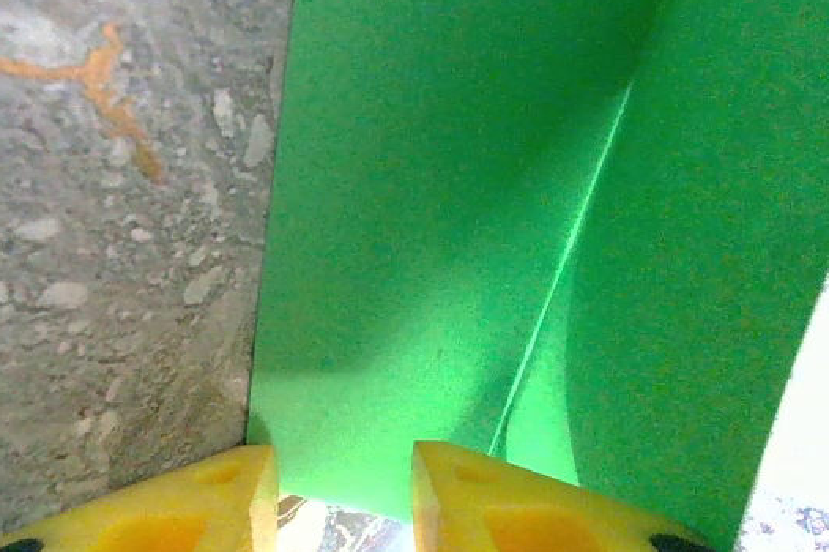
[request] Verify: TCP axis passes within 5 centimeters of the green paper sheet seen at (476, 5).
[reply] Nope.
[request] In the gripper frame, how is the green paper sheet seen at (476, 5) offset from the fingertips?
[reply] Right 1.6 centimeters, up 6.5 centimeters and forward 1.2 centimeters.
